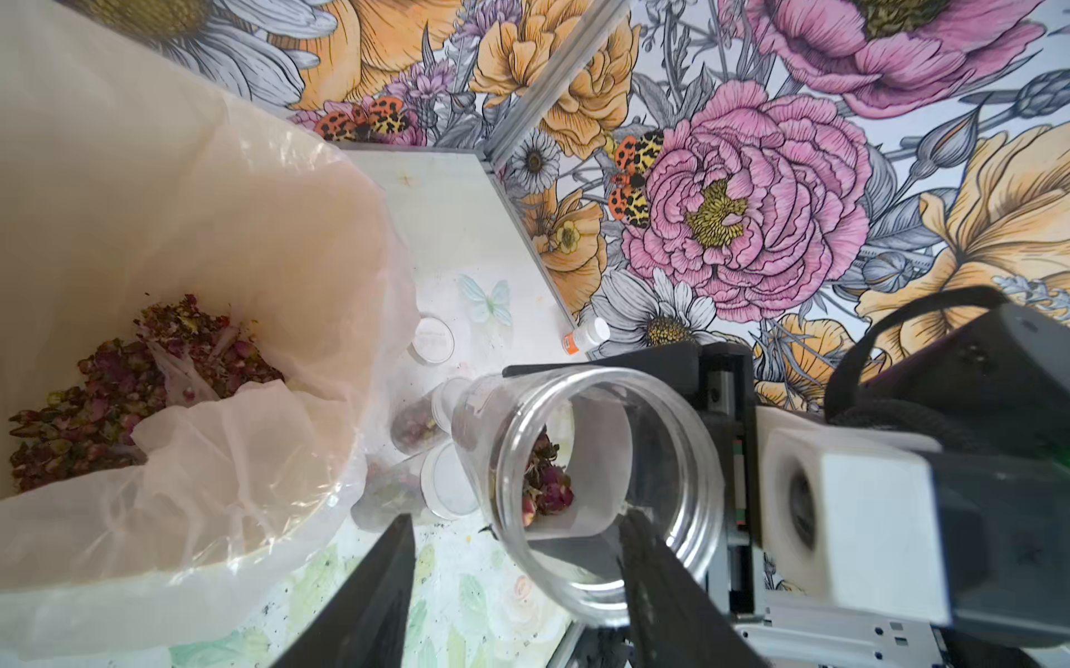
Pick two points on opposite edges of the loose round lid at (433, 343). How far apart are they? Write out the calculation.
True size ~ 6.7 cm
Edge pixels: (425, 365), (442, 320)
Size in pixels = sqrt((442 - 425)**2 + (365 - 320)**2) = 48 px
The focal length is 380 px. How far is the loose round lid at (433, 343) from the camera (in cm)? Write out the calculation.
Distance = focal length * true size / size in pixels = 380 * 6.7 / 48 = 53.0 cm
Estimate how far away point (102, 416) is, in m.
0.28
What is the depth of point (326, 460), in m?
0.16
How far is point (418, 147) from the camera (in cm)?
70.3
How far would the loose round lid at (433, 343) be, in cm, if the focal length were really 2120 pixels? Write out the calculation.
Distance = focal length * true size / size in pixels = 2120 * 6.7 / 48 = 295.9 cm
